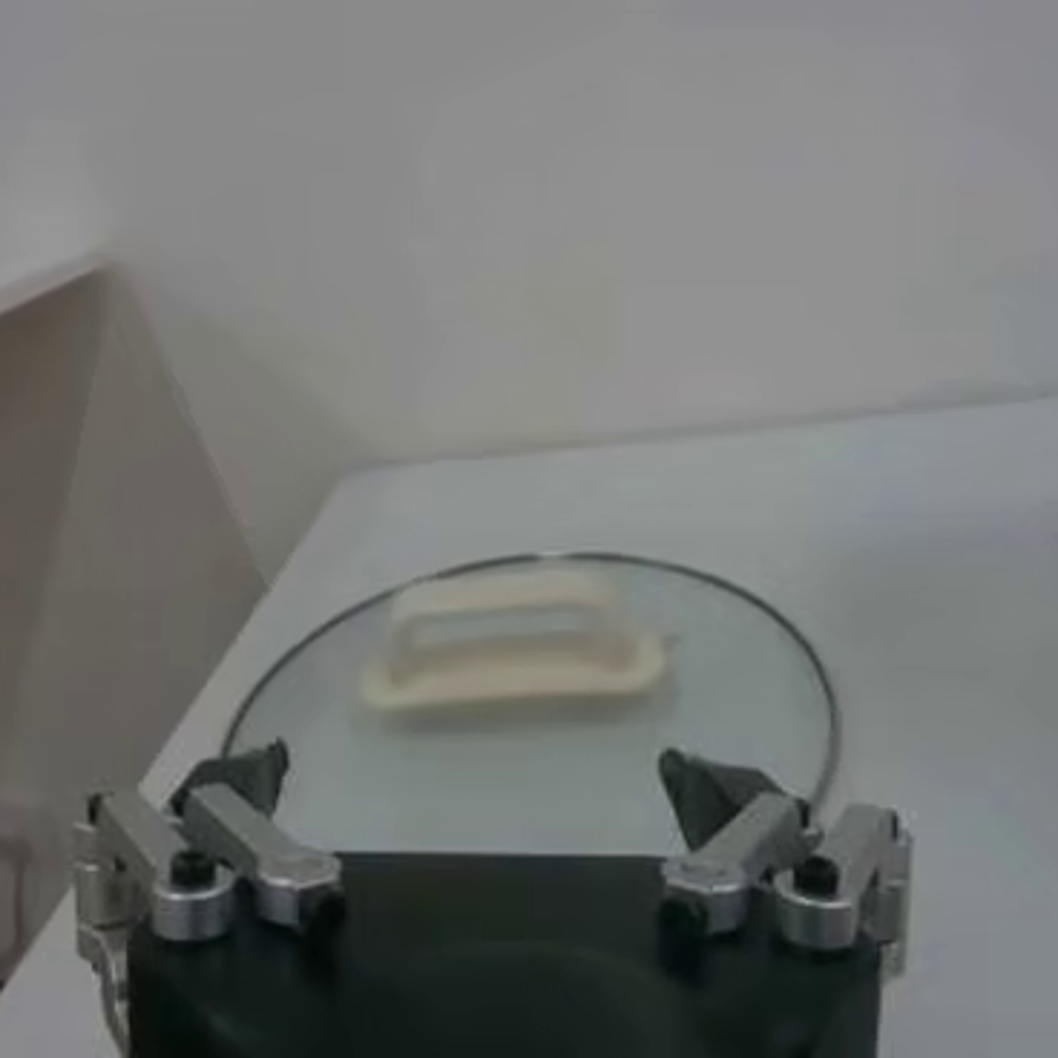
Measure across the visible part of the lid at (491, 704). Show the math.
True size ~ 28.1 cm
Edges: (245, 704), (835, 704)
Apparent size = 835 - 245 = 590 px
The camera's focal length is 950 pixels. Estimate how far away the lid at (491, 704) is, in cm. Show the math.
Depth = focal length * true size / apparent size = 950 * 28.1 / 590 = 45.2 cm
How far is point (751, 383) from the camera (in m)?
0.667
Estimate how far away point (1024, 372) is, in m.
0.628
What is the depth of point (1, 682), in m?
0.944
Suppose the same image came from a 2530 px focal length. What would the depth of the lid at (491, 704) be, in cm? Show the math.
Depth = focal length * true size / apparent size = 2530 * 28.1 / 590 = 120.5 cm
